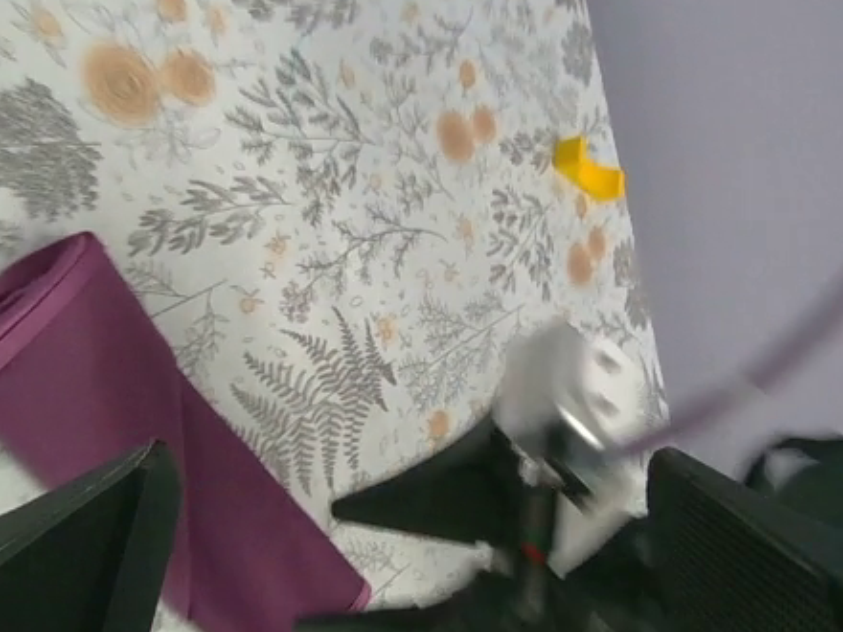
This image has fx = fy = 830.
Tell me whether the cloth at (66, 376) is left or right of the end effector.
Left.
From this vantage point, how far off is the cloth at (66, 376)? Use centimetres.
35.5 cm.
